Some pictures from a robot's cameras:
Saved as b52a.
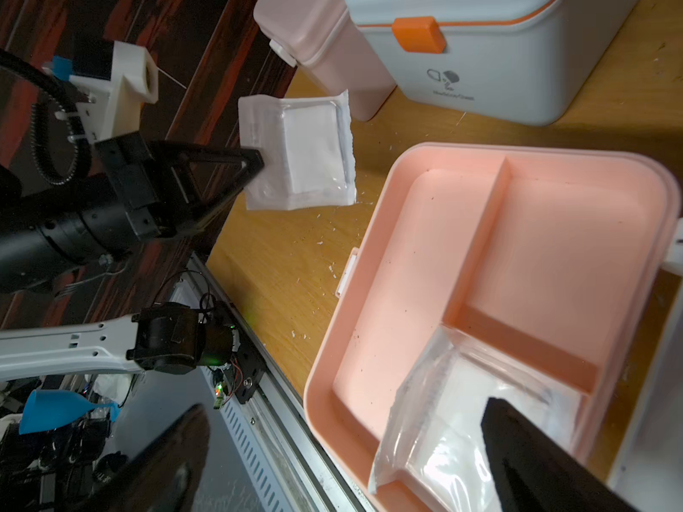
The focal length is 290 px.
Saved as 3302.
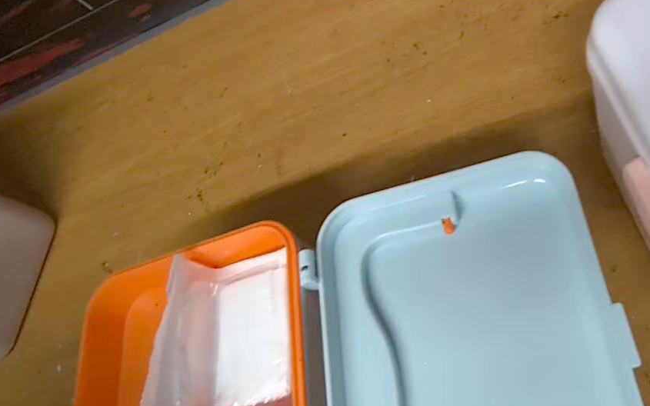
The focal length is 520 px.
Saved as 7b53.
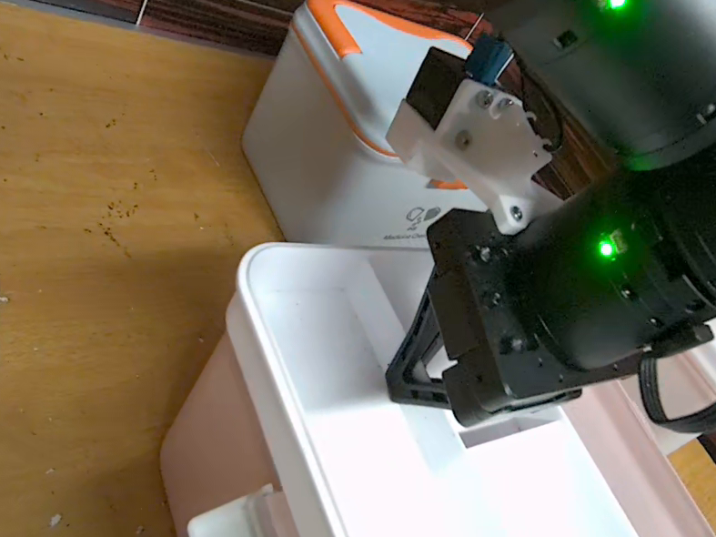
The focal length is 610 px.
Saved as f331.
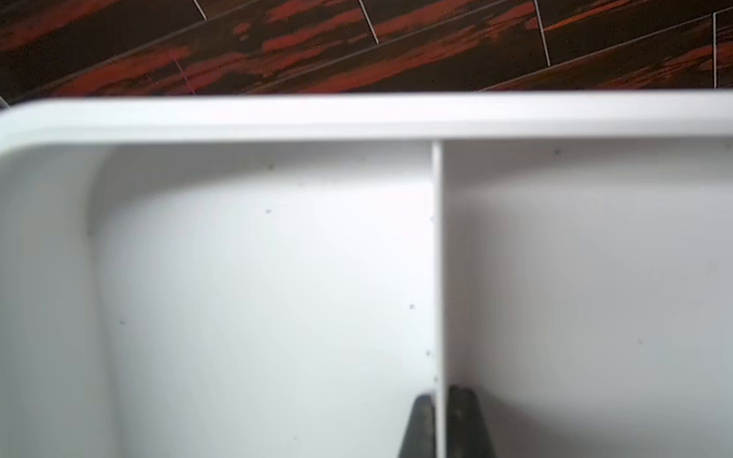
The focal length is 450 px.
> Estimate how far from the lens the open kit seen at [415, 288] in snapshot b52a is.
around 0.217 metres
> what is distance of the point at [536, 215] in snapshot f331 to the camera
around 0.092 metres
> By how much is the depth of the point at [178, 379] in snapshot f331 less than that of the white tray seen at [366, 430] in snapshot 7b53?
0.162 metres
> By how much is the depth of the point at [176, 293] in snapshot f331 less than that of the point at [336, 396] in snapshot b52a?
0.133 metres
